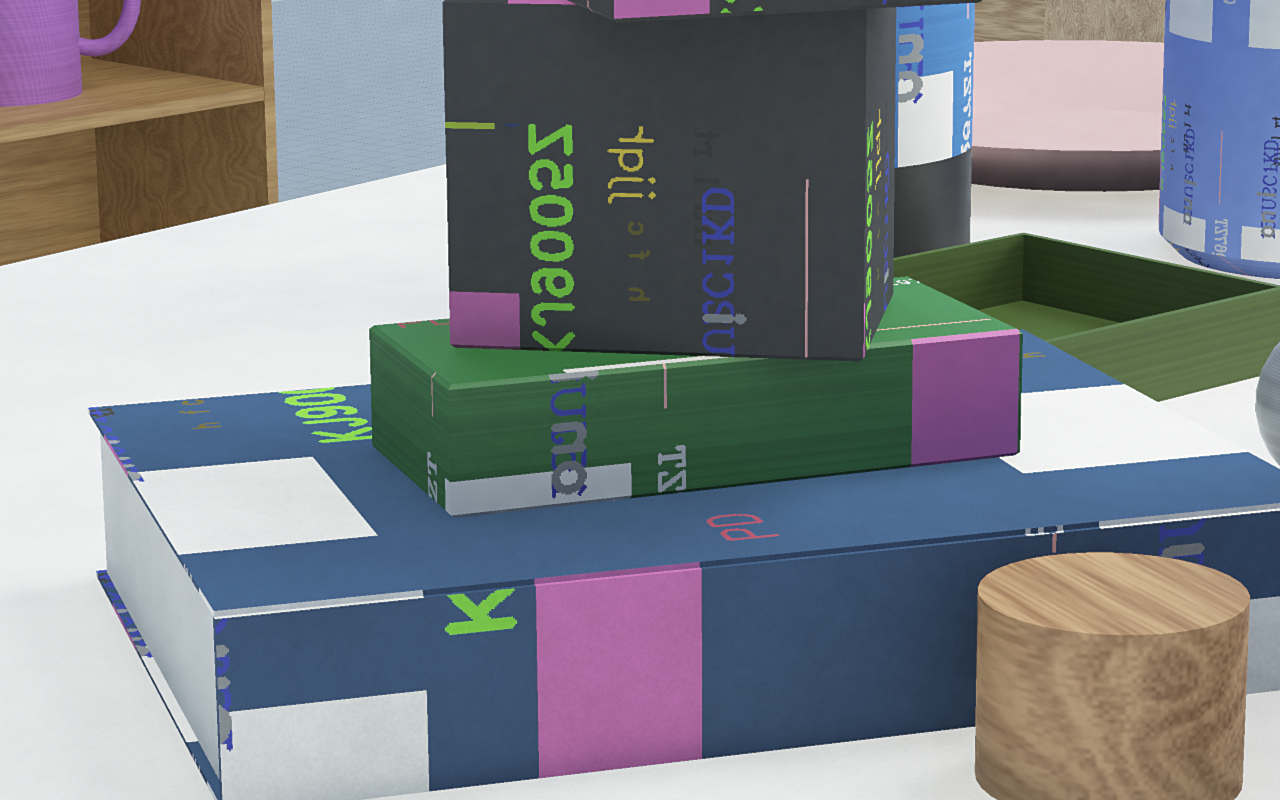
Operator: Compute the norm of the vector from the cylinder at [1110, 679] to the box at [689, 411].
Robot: 10.2cm.
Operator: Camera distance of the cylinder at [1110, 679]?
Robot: 54.2cm.
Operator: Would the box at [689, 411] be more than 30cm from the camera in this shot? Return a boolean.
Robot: True
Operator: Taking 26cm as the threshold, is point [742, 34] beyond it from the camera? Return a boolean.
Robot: True
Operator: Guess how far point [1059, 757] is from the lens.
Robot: 54.8cm.
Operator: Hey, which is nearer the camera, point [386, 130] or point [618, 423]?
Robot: Point [618, 423].
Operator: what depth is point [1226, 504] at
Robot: 60.1cm.
